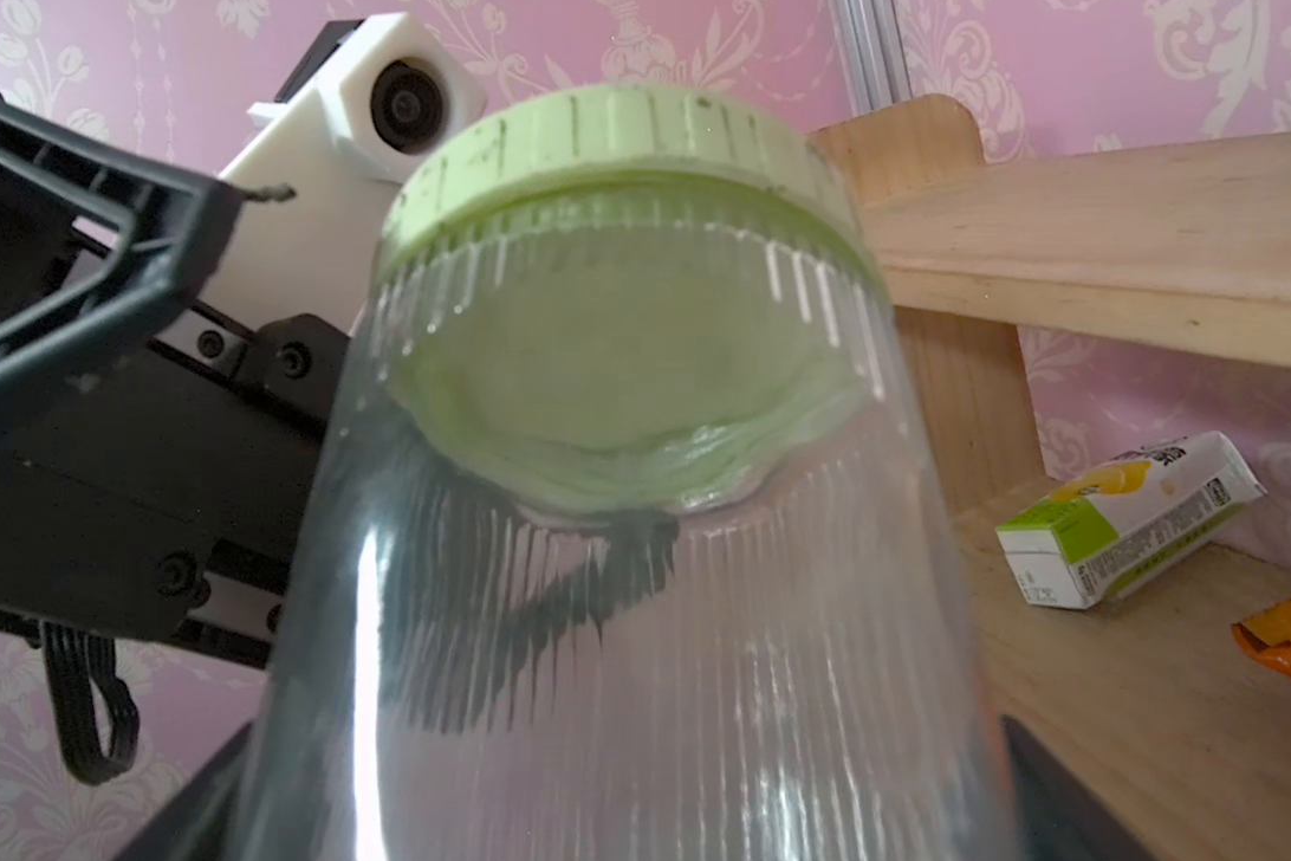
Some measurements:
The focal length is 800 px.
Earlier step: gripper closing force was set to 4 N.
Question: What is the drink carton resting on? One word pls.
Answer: Shelf

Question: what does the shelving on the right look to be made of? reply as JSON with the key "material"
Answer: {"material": "wood"}

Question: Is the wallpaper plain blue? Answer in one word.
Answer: No

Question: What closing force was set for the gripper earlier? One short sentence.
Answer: The gripper closing force was set to 4 N.

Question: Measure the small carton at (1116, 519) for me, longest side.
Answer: Maybe 14.8 centimetres.

